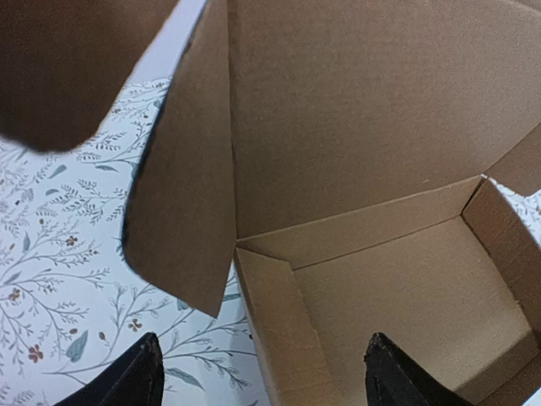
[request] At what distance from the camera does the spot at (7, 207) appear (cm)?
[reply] 30.5 cm
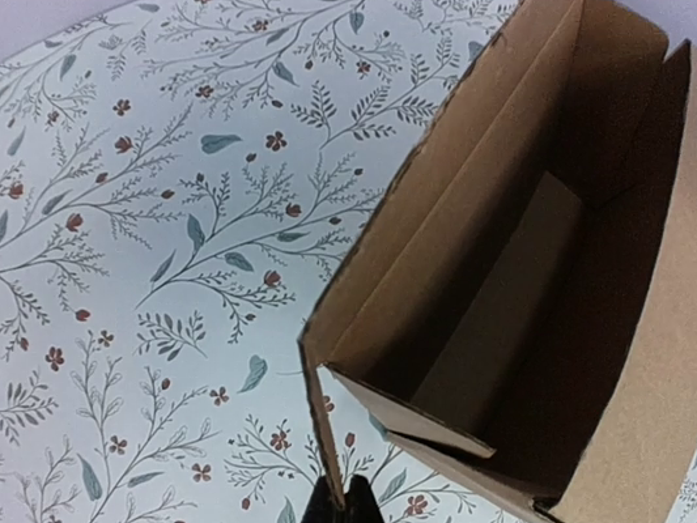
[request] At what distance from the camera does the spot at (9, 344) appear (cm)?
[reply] 26.9 cm
